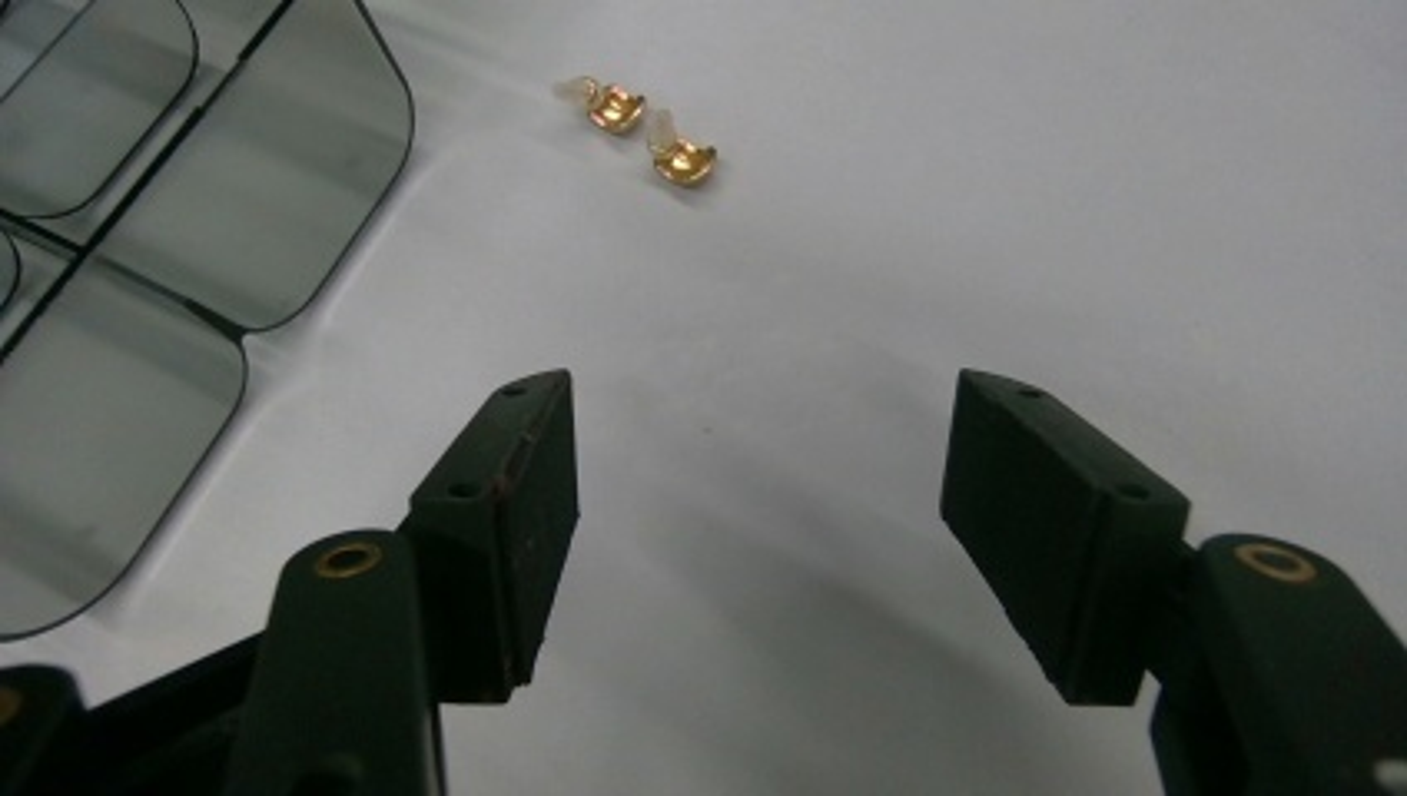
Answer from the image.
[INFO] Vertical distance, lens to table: 0.129 m
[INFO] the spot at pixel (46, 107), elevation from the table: 0.000 m
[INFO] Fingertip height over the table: 0.020 m
